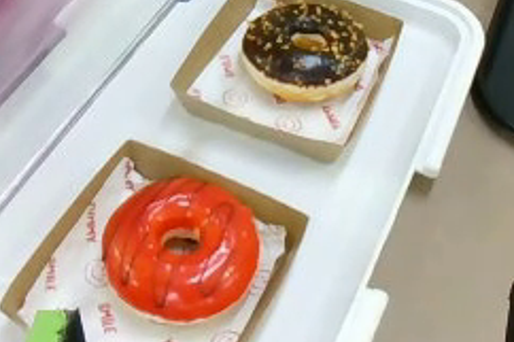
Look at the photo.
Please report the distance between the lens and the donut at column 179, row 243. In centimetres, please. Roughly 45.5 centimetres.
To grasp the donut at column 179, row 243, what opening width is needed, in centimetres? Roughly 9.3 centimetres.
